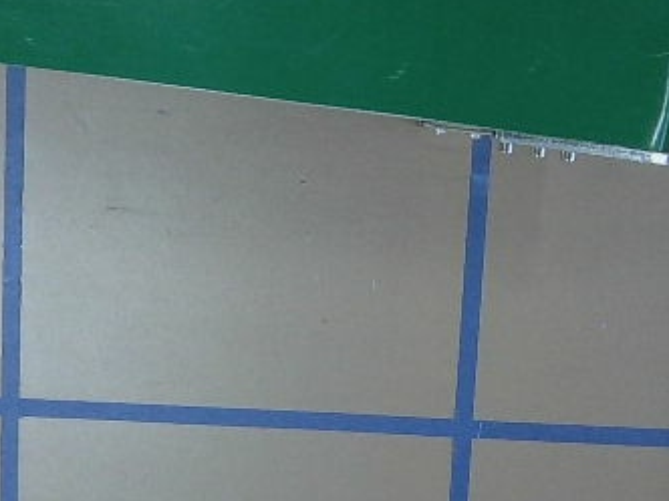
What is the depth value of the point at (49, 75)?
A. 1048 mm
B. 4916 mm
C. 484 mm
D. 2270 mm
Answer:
C
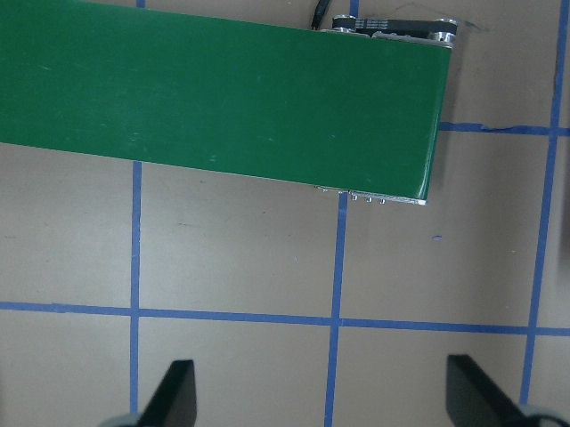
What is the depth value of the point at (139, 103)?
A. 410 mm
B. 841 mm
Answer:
A
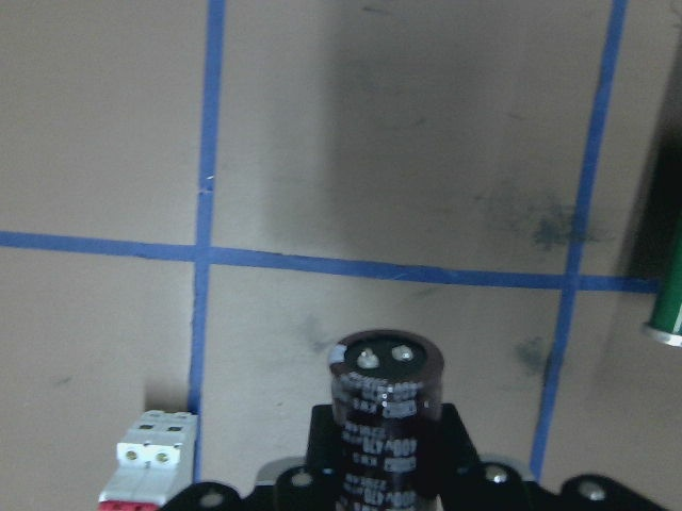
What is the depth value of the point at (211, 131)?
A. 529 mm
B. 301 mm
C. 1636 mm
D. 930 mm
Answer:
B
